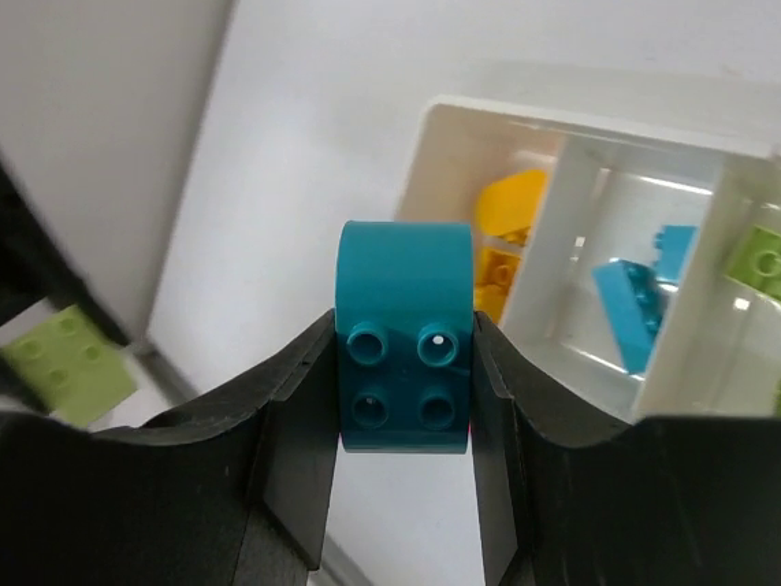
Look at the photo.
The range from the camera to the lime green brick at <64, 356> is 0.228 metres.
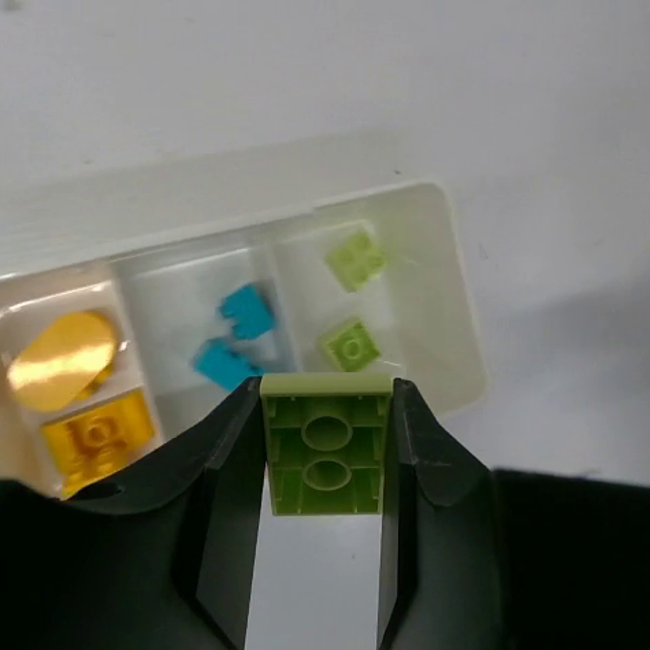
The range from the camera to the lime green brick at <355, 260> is 0.382 metres.
